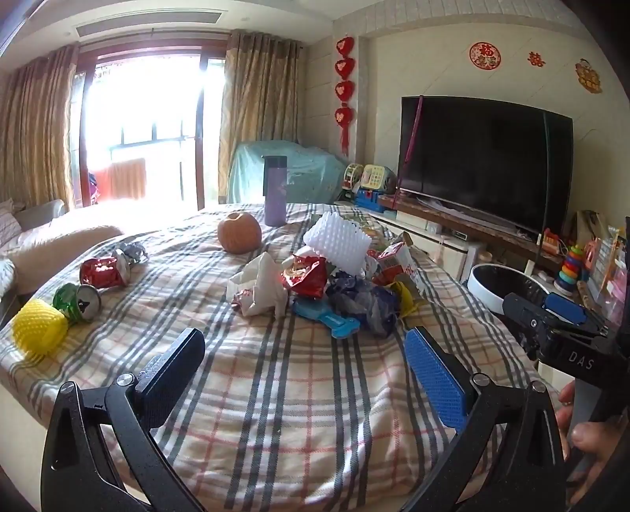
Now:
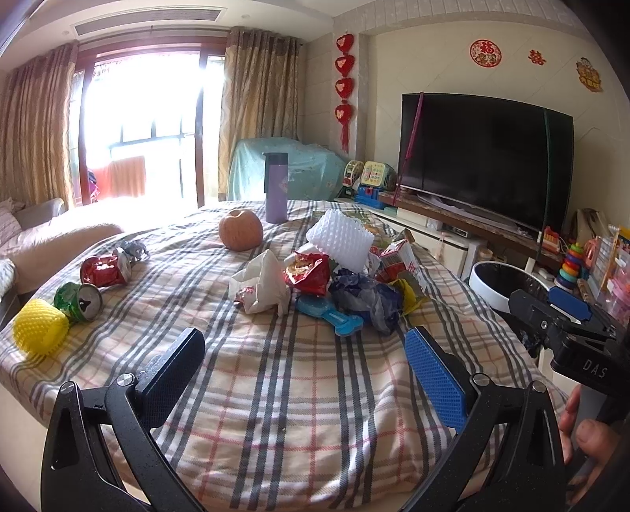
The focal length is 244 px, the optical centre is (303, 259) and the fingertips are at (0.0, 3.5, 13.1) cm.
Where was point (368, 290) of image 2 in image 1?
[365, 293]
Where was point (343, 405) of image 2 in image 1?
[339, 408]
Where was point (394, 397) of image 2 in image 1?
[390, 400]
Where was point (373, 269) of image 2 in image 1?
[371, 272]
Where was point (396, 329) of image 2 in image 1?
[393, 332]
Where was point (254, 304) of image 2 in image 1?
[251, 306]
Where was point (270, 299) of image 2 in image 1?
[267, 301]
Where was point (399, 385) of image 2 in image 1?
[395, 388]
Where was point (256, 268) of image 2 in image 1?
[254, 270]
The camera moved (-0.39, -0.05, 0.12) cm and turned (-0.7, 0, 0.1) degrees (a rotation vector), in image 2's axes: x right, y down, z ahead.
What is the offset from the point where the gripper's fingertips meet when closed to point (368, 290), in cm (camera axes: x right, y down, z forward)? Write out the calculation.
Same point in image 1: (365, 293)
Lens distortion: small
Without the rotation = (365, 293) rotated by (0.7, 0, -0.1) degrees = (365, 290)
Parallax in x = 365 - 368 = -3 px, too small to triangulate
Depth ~ 28.1 cm
Right of the camera ~ 7.8 cm
Down from the camera ~ 3.7 cm
Offset = (right, down, depth) - fingertips = (7.8, 3.7, 28.1) - (0.0, 3.5, 13.1) = (7.8, 0.2, 15.0) cm
Would closing now pinch that exact spot? no
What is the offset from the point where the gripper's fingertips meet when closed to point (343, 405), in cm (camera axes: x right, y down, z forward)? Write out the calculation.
Same point in image 1: (339, 408)
Lens distortion: too large to triangulate
Depth ~ 18.9 cm
Right of the camera ~ 3.7 cm
Down from the camera ~ 13.3 cm
Offset = (right, down, depth) - fingertips = (3.7, 13.3, 18.9) - (0.0, 3.5, 13.1) = (3.7, 9.8, 5.8) cm
Would closing now pinch that exact spot? no
